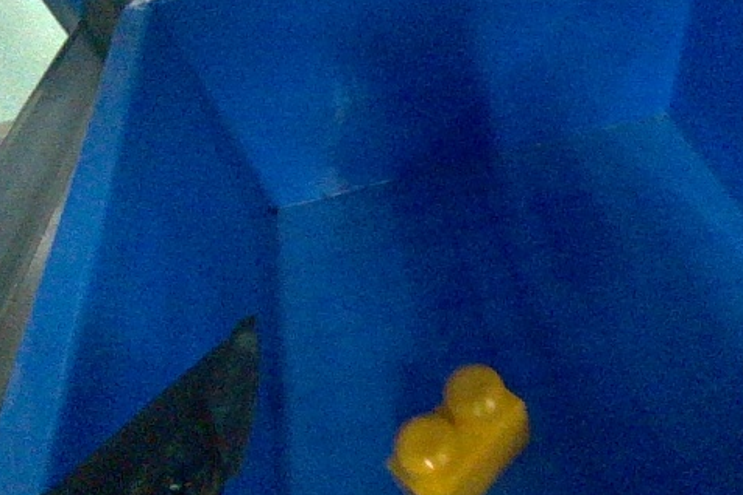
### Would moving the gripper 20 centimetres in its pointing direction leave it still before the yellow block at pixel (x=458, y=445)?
No

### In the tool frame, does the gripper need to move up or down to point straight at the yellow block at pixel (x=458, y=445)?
Down

